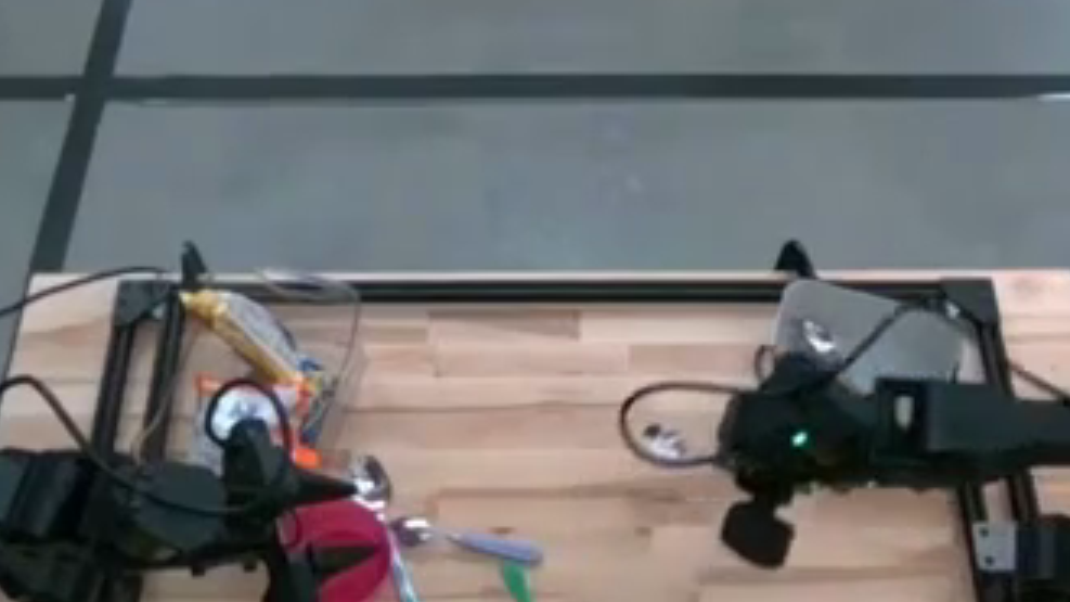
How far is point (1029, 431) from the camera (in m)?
0.729
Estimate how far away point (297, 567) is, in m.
0.780
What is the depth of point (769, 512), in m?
0.880
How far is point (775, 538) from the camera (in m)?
0.882
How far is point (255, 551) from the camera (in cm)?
80.2
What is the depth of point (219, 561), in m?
0.793
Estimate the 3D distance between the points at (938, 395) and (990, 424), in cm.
4.3
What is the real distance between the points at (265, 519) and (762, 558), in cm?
41.1
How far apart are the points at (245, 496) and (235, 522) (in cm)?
2.2
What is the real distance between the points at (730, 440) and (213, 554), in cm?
41.6
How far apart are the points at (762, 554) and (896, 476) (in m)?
0.154
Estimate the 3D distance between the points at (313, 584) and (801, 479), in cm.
40.6
